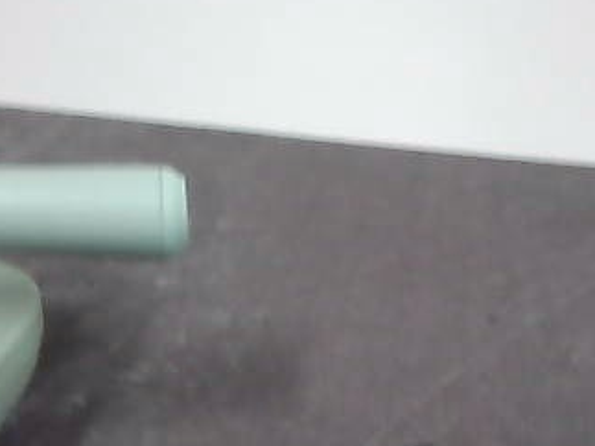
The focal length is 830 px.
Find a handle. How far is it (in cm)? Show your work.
Position in the image: (85, 209)
Edges: (56, 166), (56, 251)
Size in pixels = 251 - 166 = 85 px
Actual size ≈ 2.9 cm
Depth = focal length × actual size / size in pixels = 830 × 2.9 / 85 = 28.3 cm
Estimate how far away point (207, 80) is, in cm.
70.3
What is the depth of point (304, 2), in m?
0.673
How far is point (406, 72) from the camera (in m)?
0.696
